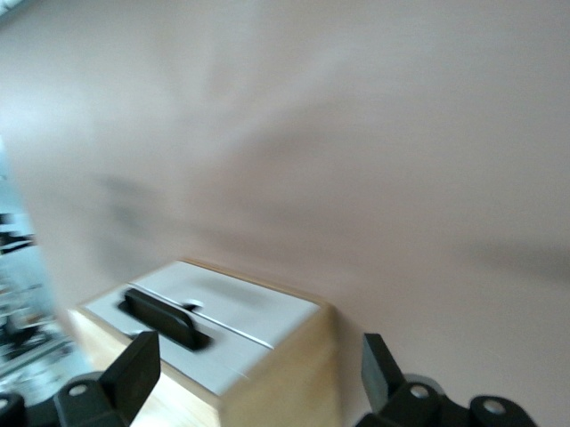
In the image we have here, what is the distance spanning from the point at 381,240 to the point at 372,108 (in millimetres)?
143

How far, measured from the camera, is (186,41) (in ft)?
1.608

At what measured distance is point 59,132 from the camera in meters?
0.904

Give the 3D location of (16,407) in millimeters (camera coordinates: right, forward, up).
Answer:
(-77, 98, -55)

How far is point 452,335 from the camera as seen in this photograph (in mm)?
368

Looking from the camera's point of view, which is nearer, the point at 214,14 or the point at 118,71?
the point at 214,14

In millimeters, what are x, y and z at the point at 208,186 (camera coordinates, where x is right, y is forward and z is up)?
(-127, 558, 46)

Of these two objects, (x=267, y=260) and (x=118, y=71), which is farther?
(x=118, y=71)

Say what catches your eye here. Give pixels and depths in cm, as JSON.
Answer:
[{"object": "black handle", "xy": [163, 318], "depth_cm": 42.5}]

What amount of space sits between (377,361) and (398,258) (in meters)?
0.274

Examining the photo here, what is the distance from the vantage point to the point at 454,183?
320mm

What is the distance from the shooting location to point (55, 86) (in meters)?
0.832

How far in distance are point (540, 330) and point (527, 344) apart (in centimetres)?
2.0

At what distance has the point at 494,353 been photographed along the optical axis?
34.5 cm

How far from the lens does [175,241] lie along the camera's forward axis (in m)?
0.682

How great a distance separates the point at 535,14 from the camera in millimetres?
250

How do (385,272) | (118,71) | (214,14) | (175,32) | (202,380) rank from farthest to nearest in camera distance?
(118,71), (175,32), (214,14), (385,272), (202,380)

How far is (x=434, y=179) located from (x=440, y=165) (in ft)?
0.047
